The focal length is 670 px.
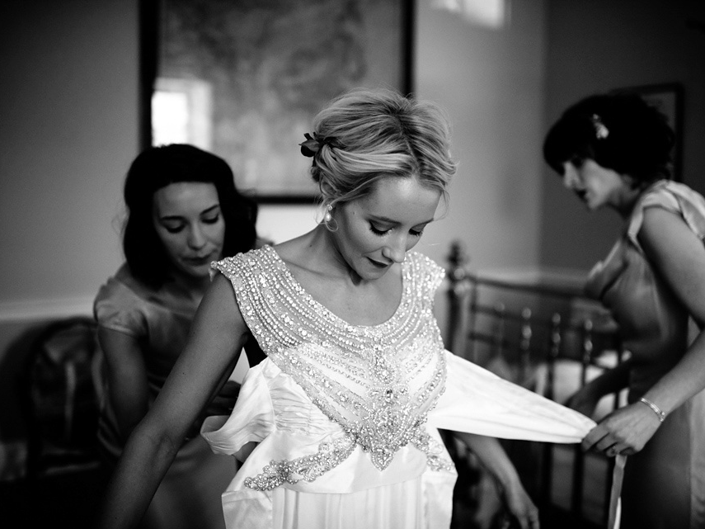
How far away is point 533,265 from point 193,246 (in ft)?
14.5

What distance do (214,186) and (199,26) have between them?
2.61m

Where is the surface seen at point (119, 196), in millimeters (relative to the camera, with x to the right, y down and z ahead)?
(-1367, -403, 3991)

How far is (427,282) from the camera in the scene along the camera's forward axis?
1.61 m

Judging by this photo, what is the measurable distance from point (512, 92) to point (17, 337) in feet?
13.4

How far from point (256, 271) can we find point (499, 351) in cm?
401

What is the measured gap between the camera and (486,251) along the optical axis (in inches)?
220

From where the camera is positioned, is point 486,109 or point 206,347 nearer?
point 206,347

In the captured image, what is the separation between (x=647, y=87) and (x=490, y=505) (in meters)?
3.16

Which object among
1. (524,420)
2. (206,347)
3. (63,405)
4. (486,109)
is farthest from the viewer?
(486,109)

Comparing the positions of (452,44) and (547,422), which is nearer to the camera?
(547,422)

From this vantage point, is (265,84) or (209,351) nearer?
(209,351)

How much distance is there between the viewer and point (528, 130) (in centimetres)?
566

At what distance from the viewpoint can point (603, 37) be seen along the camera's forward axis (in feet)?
16.7

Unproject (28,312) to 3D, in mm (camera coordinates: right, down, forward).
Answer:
(-1830, 270, 3843)

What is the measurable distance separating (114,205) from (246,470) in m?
2.99

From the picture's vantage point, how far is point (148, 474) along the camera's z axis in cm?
126

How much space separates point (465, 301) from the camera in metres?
5.46

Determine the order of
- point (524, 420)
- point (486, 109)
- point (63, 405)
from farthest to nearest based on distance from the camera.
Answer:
1. point (486, 109)
2. point (63, 405)
3. point (524, 420)

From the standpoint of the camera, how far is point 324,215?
4.55 ft

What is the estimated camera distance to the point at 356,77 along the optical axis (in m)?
4.84

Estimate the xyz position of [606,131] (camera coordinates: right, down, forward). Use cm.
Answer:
(77, -40, 203)

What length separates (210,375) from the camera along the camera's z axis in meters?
1.30
